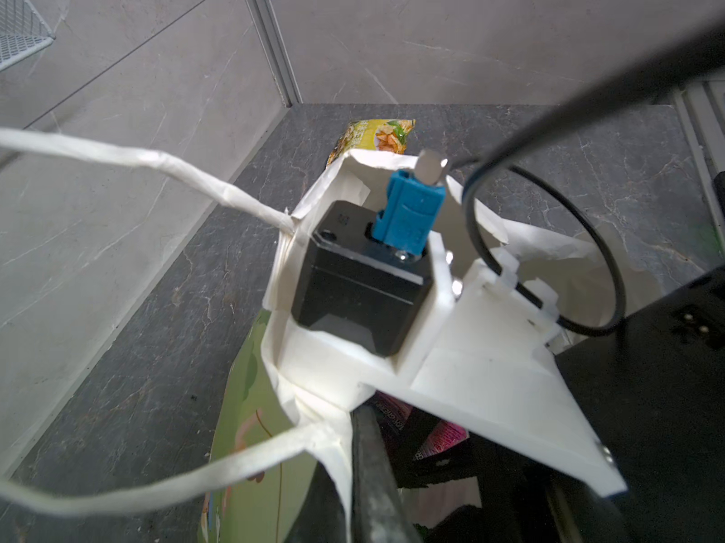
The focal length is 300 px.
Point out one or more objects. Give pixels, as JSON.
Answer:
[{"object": "cord handle", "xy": [107, 155]}, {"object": "pink-purple pouch", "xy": [441, 432]}]

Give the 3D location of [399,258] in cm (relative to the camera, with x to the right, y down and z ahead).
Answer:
(0.9, -0.3, 7.6)

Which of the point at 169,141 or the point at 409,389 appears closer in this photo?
the point at 409,389

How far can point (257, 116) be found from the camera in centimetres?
65.3

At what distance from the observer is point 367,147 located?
485 mm

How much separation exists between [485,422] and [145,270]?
56.0 centimetres

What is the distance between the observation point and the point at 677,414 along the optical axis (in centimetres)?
8.0

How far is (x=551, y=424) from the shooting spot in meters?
0.08

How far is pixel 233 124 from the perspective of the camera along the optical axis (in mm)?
596

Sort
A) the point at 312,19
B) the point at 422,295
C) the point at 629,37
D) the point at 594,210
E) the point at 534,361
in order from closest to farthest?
the point at 422,295, the point at 534,361, the point at 594,210, the point at 629,37, the point at 312,19

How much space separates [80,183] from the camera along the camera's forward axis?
1.264 feet

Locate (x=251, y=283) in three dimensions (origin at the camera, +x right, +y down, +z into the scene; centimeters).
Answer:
(-16.2, 1.5, 43.8)

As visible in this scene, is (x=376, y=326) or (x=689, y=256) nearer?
(x=376, y=326)

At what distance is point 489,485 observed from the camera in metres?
0.10

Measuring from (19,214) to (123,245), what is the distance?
11.9 centimetres

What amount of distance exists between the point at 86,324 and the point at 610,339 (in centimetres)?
57.2

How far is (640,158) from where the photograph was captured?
43.7 centimetres

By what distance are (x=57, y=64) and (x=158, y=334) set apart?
13.09 inches
